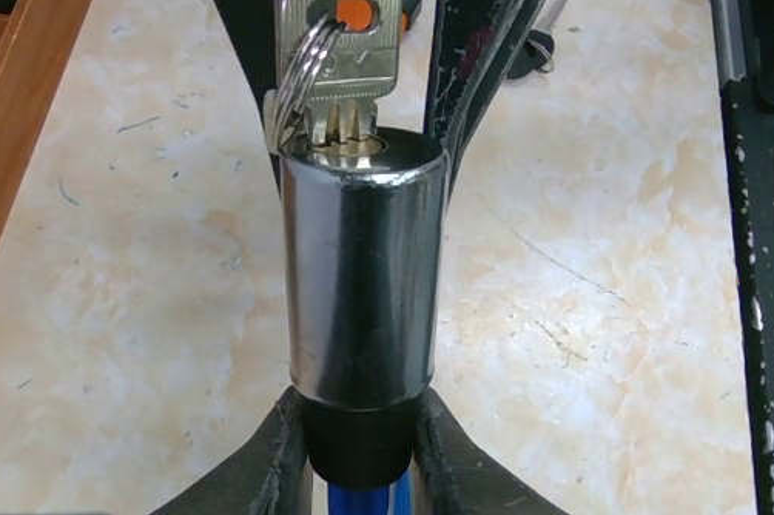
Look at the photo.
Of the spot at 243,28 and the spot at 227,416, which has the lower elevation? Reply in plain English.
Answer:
The spot at 227,416 is lower.
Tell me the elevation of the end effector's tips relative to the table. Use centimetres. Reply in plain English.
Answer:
I'd estimate 17.7 cm.
